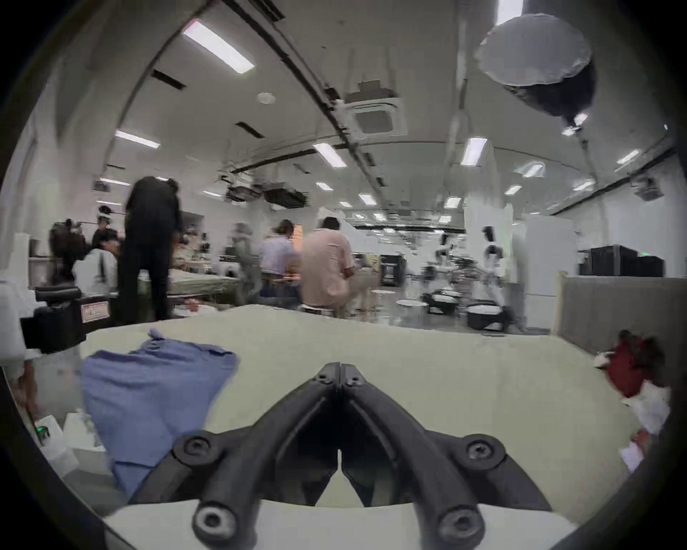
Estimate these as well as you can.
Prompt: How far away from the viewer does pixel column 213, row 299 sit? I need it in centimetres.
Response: Approximately 183.1cm.

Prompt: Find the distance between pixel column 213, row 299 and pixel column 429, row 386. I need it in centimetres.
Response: Approximately 208.7cm.

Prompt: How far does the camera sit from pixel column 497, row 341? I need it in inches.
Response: Approximately 29.6in.

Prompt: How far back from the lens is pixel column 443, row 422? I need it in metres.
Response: Approximately 0.314m.

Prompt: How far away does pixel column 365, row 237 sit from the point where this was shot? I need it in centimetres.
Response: Approximately 695.7cm.

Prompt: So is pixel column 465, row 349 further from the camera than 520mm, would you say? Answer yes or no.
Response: Yes.

